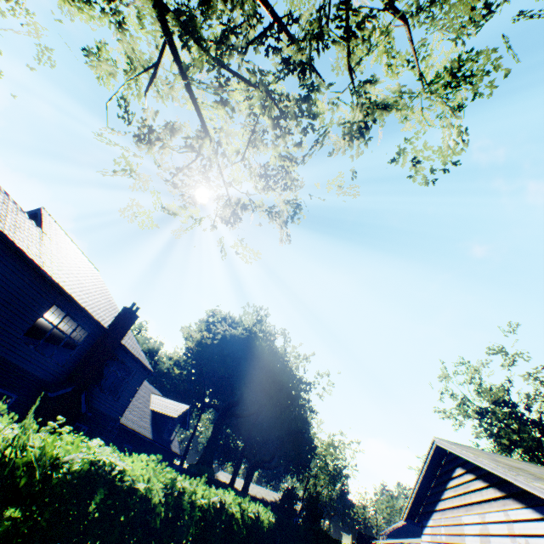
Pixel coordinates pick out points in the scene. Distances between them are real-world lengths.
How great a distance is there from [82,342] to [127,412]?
754cm

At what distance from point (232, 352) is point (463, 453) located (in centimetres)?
4305

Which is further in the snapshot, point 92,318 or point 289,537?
point 289,537

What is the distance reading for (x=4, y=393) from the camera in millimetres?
11727

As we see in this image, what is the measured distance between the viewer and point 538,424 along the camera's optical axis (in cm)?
2683

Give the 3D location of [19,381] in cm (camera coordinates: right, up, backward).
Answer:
(-1113, -482, -1201)

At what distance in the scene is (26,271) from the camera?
462 inches

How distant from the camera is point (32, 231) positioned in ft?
43.3

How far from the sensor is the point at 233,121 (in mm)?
7773

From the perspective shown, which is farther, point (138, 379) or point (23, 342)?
point (138, 379)

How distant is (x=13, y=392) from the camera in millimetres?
11820

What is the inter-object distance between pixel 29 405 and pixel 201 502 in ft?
33.3

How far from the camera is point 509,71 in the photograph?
19.5 feet

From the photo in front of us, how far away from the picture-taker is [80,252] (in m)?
18.8

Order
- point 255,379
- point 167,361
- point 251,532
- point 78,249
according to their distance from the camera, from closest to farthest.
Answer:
point 251,532
point 78,249
point 255,379
point 167,361

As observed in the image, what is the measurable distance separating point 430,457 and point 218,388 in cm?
4616

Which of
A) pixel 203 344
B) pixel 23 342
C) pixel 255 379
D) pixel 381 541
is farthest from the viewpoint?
pixel 203 344

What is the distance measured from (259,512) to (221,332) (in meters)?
34.3

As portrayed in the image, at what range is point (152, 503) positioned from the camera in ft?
18.7

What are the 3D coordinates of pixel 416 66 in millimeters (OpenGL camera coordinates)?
(3370, 4773, -6324)

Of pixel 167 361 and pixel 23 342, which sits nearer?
pixel 23 342

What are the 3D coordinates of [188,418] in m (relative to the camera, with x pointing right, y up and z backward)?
(-7.72, -13.52, -25.08)

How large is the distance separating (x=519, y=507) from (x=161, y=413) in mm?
23733
